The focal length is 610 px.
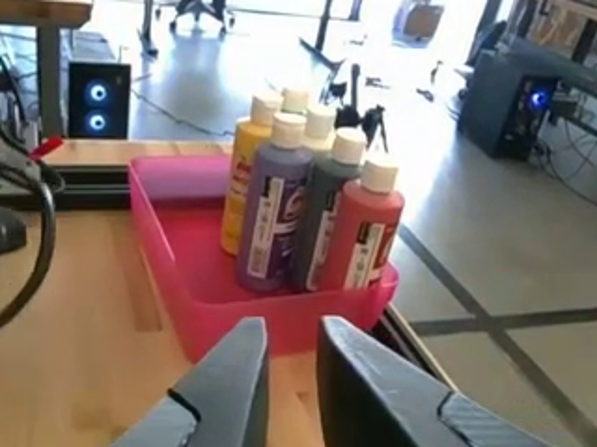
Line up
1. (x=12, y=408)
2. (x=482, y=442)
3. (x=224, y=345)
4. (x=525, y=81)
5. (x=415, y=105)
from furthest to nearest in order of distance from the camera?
1. (x=415, y=105)
2. (x=525, y=81)
3. (x=12, y=408)
4. (x=224, y=345)
5. (x=482, y=442)

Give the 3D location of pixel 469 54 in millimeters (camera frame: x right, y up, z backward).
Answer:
(1148, 1145, -4264)

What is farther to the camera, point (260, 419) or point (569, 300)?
point (569, 300)

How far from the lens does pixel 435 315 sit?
6.722ft

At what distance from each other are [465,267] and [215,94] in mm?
1820

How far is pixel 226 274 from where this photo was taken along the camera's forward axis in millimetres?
583

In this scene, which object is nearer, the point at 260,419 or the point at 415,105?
the point at 260,419

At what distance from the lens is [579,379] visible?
1892mm

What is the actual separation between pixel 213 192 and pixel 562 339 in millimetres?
1739

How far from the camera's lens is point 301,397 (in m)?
0.461

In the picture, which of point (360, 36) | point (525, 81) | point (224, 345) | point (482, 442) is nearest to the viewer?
point (482, 442)

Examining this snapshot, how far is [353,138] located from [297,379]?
19.8 cm

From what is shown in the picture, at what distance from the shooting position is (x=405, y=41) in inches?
181.81

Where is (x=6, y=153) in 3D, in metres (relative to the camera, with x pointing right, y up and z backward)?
(-0.307, 0.074, -0.616)

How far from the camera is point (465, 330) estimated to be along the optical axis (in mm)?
2005

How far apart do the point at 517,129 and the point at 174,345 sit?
324.6cm

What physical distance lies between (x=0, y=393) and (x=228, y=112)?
2.943m

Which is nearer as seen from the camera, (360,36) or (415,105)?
(415,105)

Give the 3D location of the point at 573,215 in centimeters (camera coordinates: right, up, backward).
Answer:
(128.6, 3.8, -296.6)

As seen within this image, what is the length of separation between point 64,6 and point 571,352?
1.806 metres

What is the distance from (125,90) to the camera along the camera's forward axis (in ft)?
7.448

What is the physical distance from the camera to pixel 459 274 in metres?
2.306

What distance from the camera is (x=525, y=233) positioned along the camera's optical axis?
270.0 centimetres
